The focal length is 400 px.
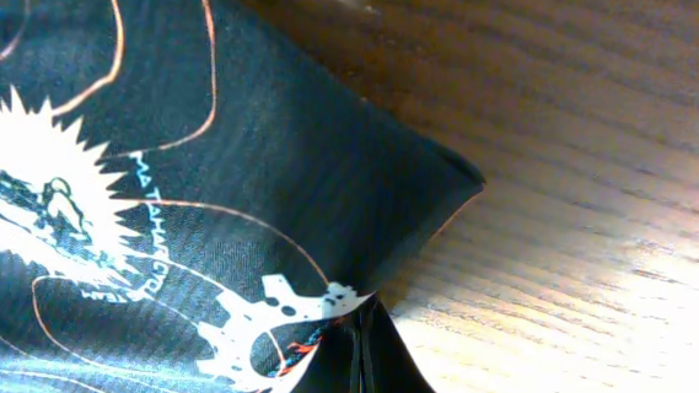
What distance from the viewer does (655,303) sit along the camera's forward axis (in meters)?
0.08

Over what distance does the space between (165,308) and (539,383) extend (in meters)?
0.10

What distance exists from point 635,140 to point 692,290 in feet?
0.14

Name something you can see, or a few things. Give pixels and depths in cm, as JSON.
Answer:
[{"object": "white cog logo", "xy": [41, 200], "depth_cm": 8.5}]

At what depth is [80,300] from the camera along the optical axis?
0.320 feet

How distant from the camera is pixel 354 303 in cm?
8.8

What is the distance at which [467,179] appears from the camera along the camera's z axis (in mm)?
73

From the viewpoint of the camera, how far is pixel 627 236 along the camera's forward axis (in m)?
0.07

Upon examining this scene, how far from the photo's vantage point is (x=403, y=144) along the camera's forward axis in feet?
0.24

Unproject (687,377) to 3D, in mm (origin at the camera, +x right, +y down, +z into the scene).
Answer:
(83, 45, 97)

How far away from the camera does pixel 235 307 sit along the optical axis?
92 millimetres

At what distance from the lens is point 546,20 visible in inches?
2.19

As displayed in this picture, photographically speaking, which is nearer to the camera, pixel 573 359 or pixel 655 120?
pixel 655 120

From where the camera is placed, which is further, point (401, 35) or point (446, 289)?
point (446, 289)

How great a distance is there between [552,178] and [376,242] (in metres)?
0.04

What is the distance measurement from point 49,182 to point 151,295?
33 millimetres

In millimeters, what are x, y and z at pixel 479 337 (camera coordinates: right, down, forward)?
(32, 34, 97)
